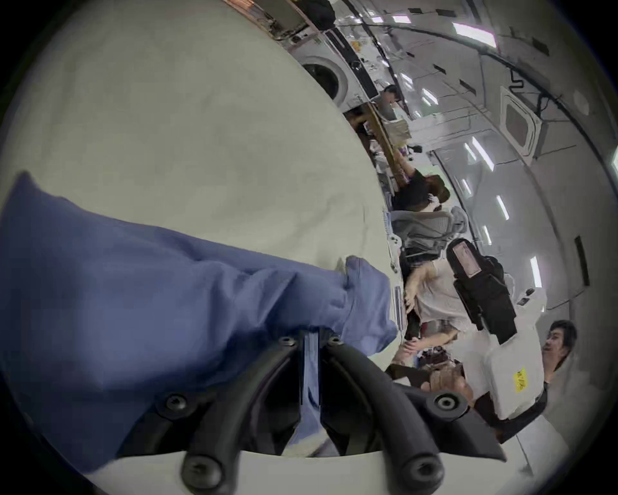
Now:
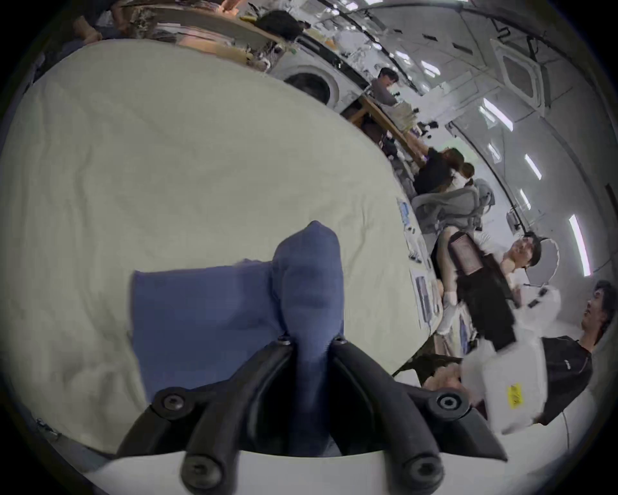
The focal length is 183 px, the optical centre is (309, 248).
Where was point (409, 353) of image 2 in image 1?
[387, 362]
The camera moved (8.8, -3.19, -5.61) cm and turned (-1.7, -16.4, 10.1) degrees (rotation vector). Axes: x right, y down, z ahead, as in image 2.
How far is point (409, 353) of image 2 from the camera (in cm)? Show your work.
Match in image 1: (387, 362)
Lens distortion: too large to triangulate
Depth by eye ≈ 35.1 cm
